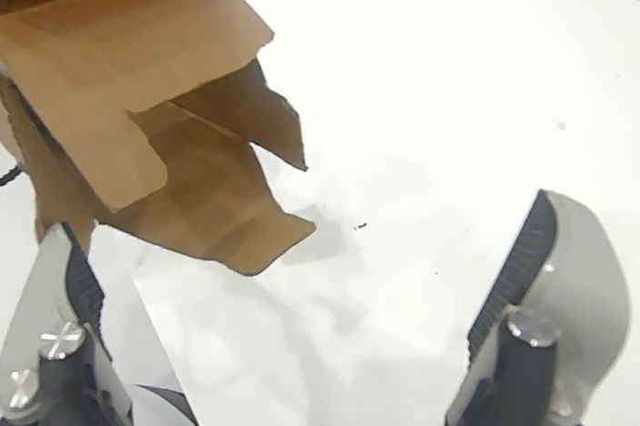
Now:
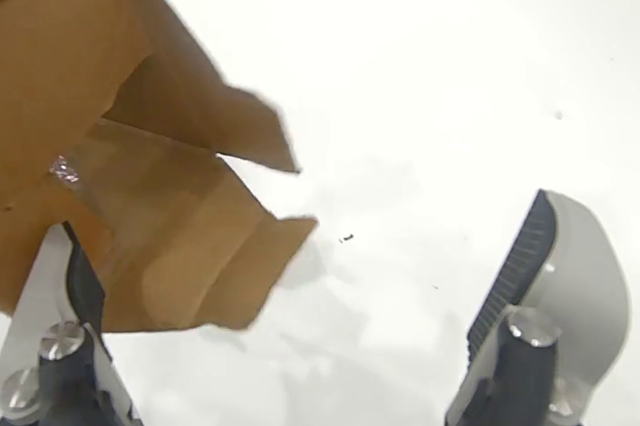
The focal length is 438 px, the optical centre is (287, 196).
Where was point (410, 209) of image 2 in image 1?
[423, 205]
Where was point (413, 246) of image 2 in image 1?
[423, 237]
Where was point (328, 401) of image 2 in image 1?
[338, 367]
